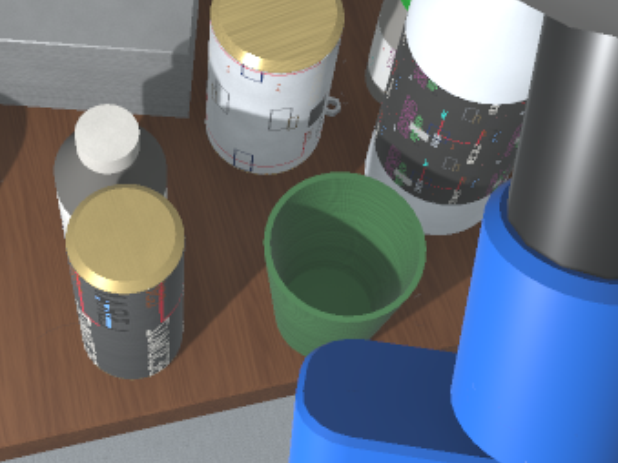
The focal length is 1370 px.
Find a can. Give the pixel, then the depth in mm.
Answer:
(128, 279), 593 mm

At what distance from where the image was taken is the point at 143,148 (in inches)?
25.55

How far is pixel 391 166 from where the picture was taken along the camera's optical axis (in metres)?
0.721

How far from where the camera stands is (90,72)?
732 millimetres

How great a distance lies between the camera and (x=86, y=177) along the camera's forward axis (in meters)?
0.641

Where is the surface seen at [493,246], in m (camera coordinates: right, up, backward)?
(0.039, -0.003, -0.297)

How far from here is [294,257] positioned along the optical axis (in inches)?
28.32

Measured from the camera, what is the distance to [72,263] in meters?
0.598

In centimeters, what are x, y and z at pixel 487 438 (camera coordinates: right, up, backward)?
(4.0, -4.7, -31.8)

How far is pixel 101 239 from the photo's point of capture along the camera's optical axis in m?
0.599

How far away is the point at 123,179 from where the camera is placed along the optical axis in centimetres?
64.2
